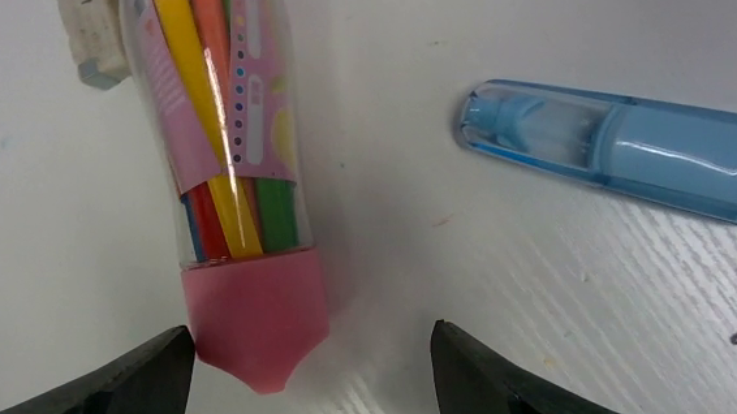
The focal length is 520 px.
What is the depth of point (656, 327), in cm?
14.5
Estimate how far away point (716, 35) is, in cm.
13.5
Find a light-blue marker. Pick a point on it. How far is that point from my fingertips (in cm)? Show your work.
Where the fingertips would meet: at (311, 337), depth ≈ 14.9 cm
Light-blue marker: at (672, 155), depth ≈ 13.0 cm
Forward = object depth - fingertip depth = 13.0 - 14.9 = -1.9 cm
Right of the fingertips ≈ 9.3 cm
Down from the fingertips ≈ -4.9 cm
Total distance = √(forward² + right² + down²) = √((-1.9)² + 9.3² + (-4.9)²) = 10.7 cm
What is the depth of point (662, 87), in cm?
14.0
